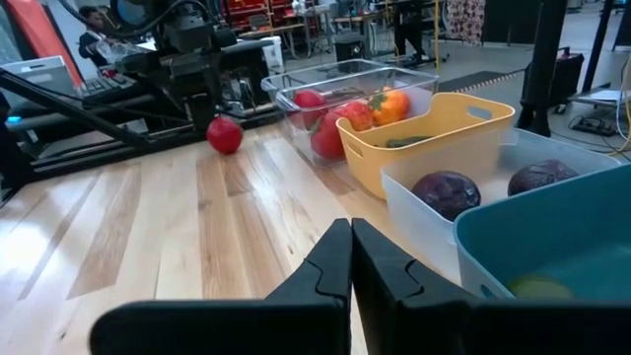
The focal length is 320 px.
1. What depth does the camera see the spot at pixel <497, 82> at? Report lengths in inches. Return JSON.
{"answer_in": 151.4}
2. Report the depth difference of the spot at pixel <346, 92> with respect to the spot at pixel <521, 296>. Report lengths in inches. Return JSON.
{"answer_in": 16.0}
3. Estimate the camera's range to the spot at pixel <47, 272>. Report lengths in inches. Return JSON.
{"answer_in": 14.2}
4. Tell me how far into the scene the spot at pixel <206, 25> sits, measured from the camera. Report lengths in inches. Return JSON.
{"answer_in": 17.8}
